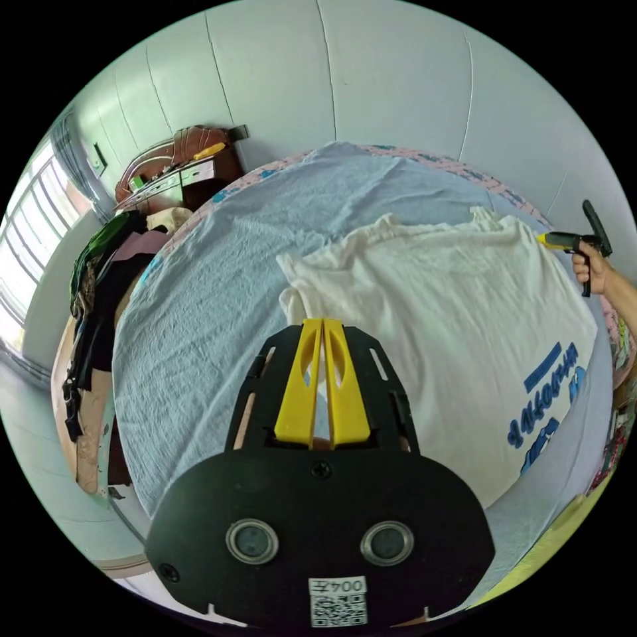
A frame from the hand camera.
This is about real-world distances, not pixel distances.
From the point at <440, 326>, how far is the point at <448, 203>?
~31.1 cm
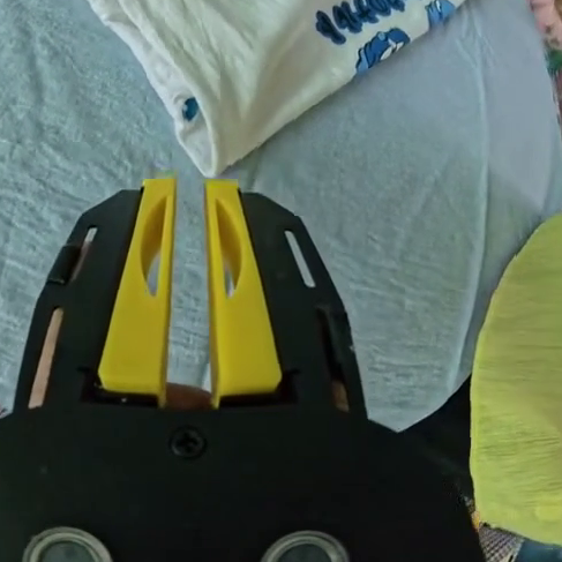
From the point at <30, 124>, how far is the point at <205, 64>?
~12.5 cm
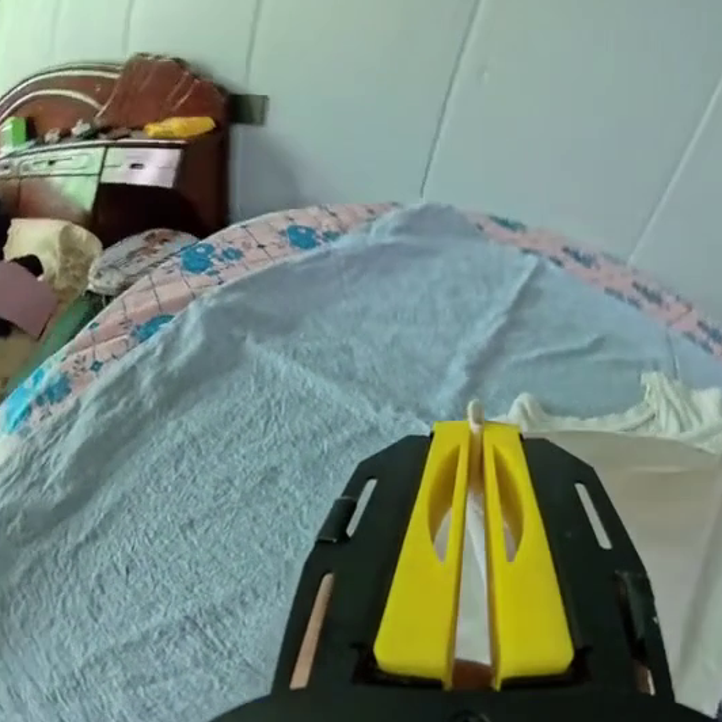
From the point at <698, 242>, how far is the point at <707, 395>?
~52.1 cm
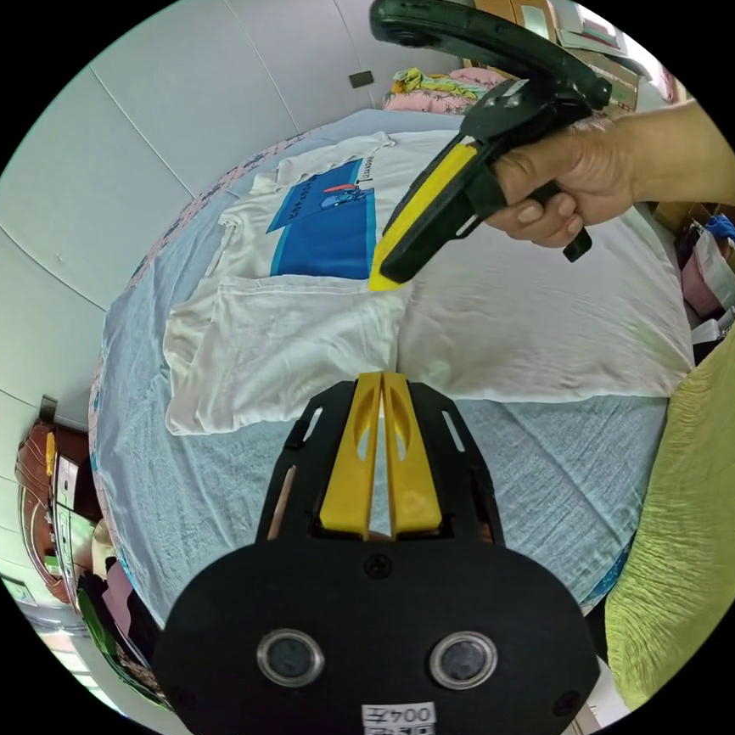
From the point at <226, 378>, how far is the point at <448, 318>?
~21.8 cm
